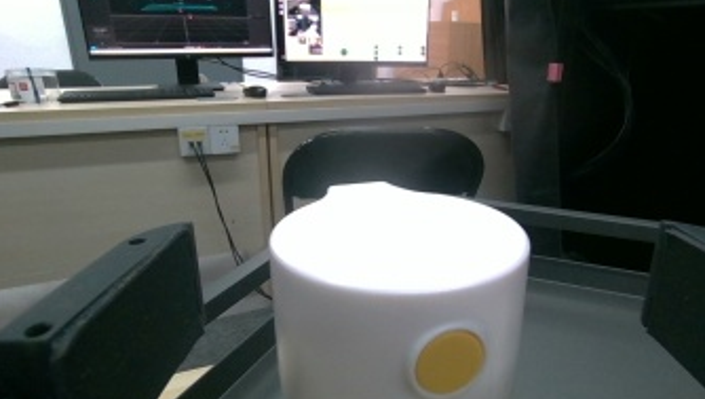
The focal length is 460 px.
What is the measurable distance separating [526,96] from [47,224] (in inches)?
59.06

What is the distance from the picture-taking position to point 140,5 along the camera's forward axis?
1579mm

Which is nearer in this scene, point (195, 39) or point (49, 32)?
point (195, 39)

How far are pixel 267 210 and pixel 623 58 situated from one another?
3.990 feet

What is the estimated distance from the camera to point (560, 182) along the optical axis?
1.509 metres

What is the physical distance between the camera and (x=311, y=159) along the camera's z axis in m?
1.015

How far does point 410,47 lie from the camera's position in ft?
6.124

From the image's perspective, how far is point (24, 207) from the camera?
130.1 centimetres

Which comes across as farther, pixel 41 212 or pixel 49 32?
pixel 49 32

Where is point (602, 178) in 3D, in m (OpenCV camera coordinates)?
(0.818, -0.069, 1.456)

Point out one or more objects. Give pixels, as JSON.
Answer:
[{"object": "jar", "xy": [399, 324]}]

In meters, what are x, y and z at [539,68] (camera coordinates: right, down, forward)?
(0.595, -0.415, 1.433)

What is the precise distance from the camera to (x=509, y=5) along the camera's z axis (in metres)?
1.437

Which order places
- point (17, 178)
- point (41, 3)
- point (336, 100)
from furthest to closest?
point (41, 3) → point (336, 100) → point (17, 178)

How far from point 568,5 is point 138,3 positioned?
1.383 meters

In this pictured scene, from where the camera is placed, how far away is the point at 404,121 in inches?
66.92

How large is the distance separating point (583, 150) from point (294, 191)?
3.260 feet

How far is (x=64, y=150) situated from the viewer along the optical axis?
1.298 m
